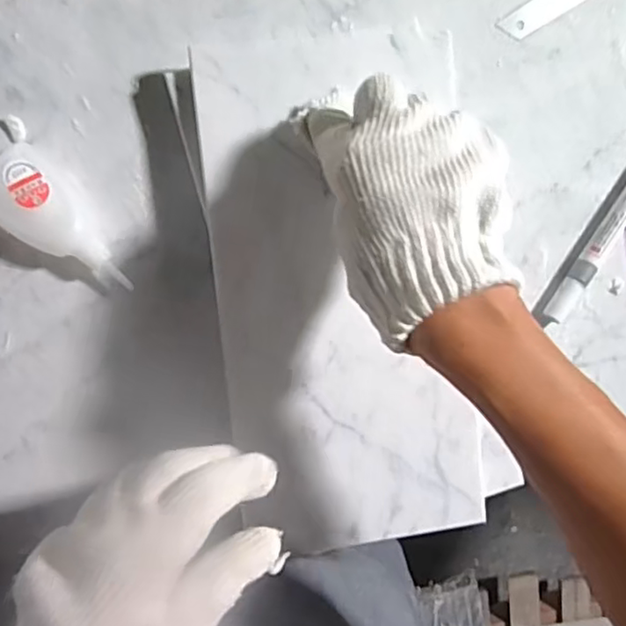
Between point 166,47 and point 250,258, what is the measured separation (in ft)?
0.447

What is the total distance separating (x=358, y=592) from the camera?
43.5 centimetres

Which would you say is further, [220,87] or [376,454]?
[376,454]

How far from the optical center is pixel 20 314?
0.384 meters

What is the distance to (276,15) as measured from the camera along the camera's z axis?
379mm

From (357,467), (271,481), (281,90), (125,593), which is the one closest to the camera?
(125,593)

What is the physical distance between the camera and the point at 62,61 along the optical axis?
0.365 meters

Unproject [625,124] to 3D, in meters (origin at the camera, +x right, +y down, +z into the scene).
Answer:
(0.211, -0.127, 0.418)

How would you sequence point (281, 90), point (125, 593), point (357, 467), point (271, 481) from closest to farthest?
point (125, 593) → point (271, 481) → point (281, 90) → point (357, 467)

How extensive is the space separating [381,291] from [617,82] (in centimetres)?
26.6

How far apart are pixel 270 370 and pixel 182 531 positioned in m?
0.115

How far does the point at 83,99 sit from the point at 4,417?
195 millimetres

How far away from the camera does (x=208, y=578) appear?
28.9cm

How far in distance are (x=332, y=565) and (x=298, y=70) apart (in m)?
0.325

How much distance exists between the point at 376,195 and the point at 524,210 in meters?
0.182

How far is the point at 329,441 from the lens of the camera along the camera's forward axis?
38.7 cm

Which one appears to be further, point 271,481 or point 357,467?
point 357,467

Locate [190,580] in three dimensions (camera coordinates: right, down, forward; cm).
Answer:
(-5.4, 11.7, 28.4)

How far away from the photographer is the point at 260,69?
1.162ft

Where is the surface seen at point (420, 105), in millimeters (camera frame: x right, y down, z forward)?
(52, -99, 298)

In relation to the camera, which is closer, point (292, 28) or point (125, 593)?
point (125, 593)

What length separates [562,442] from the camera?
255 millimetres

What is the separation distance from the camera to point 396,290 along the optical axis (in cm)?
27.2
